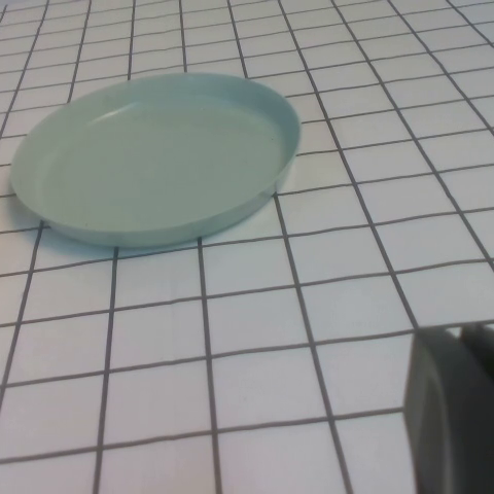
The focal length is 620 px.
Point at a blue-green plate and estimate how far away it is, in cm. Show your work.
Location: (162, 160)
Edge pixels: (11, 181), (298, 140)
Apparent size = sqrt((298 - 11)^2 + (181 - 140)^2) = 290 px
Real size ≈ 18.3 cm
Distance from the camera = focal length * real size / apparent size = 620 * 18.3 / 290 = 39.1 cm
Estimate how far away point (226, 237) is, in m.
0.358
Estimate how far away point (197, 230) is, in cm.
34.8
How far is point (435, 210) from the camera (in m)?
0.356
